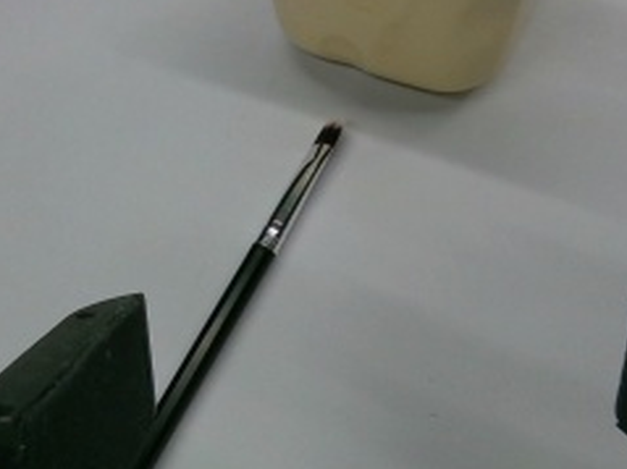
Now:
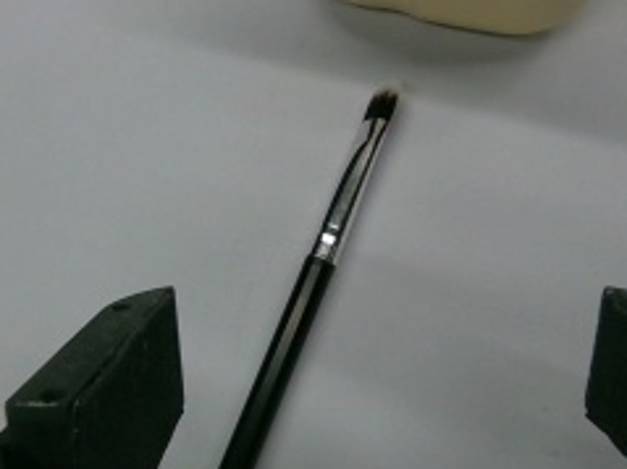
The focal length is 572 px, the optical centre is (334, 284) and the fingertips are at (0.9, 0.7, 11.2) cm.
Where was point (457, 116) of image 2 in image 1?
[392, 151]
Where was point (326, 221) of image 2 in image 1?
[271, 220]
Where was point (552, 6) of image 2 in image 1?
[468, 70]
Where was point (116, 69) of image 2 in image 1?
[116, 85]
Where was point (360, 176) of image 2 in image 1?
[304, 188]
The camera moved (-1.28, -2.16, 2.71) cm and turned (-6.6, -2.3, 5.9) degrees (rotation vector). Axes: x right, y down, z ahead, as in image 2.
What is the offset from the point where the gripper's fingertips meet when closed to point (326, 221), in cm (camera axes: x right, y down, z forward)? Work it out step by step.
Same point in image 1: (271, 220)
Lens distortion: small
With the camera's turn undone = (271, 220) rotated by (6.6, 2.3, -5.9) degrees = (283, 158)
Shift in y = 158 − 221 = -63 px
Pixels from centre = 158 − 284 = -126 px
Depth = (focal length × move down − pixels from centre × move ahead) ÷ shift = (572 × (-2.16) − (-126) × 2.71) ÷ (-63) = (-1235.52 − (-341.46)) ÷ (-63) = -894.06 ÷ (-63) = 14.2 cm
Right of the camera = (x − centre x) × depth ÷ focal length = (326 − 334) × 14.2 ÷ 572 = -0.2 cm
Down from the camera = (y − centre y) × depth ÷ focal length = (221 − 284) × 14.2 ÷ 572 = -1.6 cm
Offset = (right, down, depth) − fingertips = (-0.2, -1.6, 14.2) − (0.9, 0.7, 11.2) = (-1.1, -2.3, 3.0) cm
Between the fingers? no
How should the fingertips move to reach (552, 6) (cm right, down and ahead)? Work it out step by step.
Same point in image 1: (468, 70)
Lens distortion: small
With the camera's turn undone = (468, 70) rotated by (6.6, 2.3, -5.9) degrees = (473, -26)
Shift in x = 473 − 552 = -79 px
Pixels from centre = 473 − 334 = 139 px
Depth = (focal length × move right − pixels from centre × move ahead) ÷ shift = (572 × (-1.28) − 139 × 2.71) ÷ (-79) = (-732.16 − 376.69) ÷ (-79) = -1108.85 ÷ (-79) = 14.0 cm
Right of the camera = (x − centre x) × depth ÷ focal length = (552 − 334) × 14.0 ÷ 572 = 5.3 cm
Down from the camera = (y − centre y) × depth ÷ focal length = (6 − 284) × 14.0 ÷ 572 = -6.8 cm
Offset = (right, down, depth) − fingertips = (5.3, -6.8, 14.0) − (0.9, 0.7, 11.2) = (4.4, -7.5, 2.8) cm
Between the fingers? no
